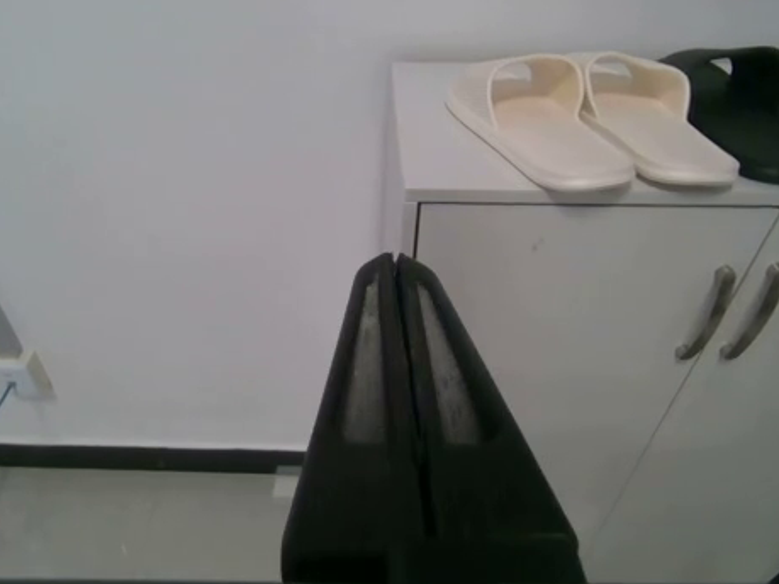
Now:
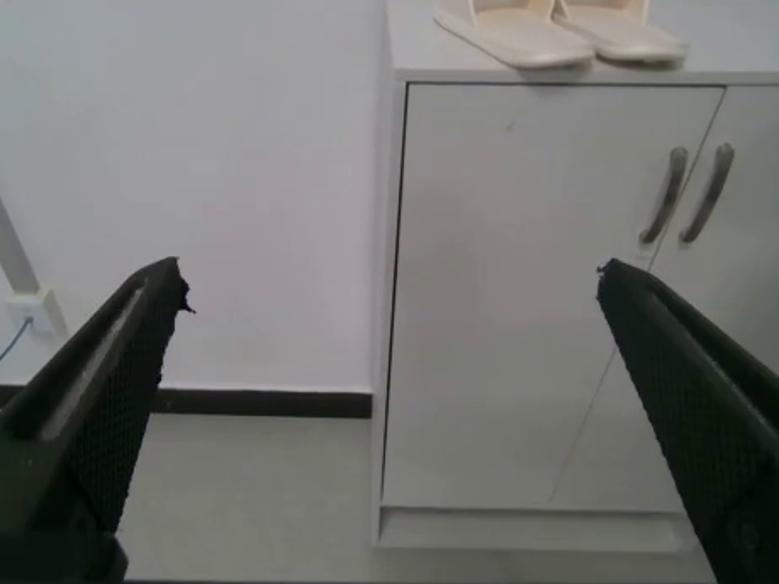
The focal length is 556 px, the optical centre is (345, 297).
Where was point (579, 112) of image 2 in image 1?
[615, 233]
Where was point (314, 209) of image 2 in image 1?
[314, 278]
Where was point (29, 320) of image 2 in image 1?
[12, 384]
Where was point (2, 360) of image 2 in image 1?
out of view
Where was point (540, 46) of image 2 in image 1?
[572, 169]
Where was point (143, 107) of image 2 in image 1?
[129, 175]
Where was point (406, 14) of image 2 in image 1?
[416, 96]
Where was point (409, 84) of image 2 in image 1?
[422, 204]
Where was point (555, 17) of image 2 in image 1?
[584, 116]
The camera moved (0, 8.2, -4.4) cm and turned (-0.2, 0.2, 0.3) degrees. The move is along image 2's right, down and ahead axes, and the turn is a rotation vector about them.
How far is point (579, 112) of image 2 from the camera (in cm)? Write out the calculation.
Same point in image 1: (615, 233)
Lens distortion: small
Corrected for the turn = (615, 233) rotated by (0.2, -0.2, -0.3) degrees = (612, 230)
Parallax in y = 230 - 112 = 118 px
Pixels from centre = 230 - 297 = -67 px
Depth = (focal length × move down - pixels from centre × move ahead) / parallax = (556 × 8.2 - (-67) × (-4.4)) / 118 = (4559.2 - 294.8) / 118 = 4264.4 / 118 = 36.1 cm
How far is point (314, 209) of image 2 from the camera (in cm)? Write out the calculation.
Same point in image 1: (314, 278)
Lens distortion: small
Corrected for the turn = (314, 278) rotated by (0.2, -0.2, -0.3) degrees = (312, 276)
Parallax in y = 276 - 209 = 67 px
Pixels from centre = 276 - 297 = -21 px
Depth = (focal length × move down - pixels from centre × move ahead) / parallax = (556 × 8.2 - (-21) × (-4.4)) / 67 = (4559.2 - 92.4) / 67 = 4466.8 / 67 = 66.7 cm
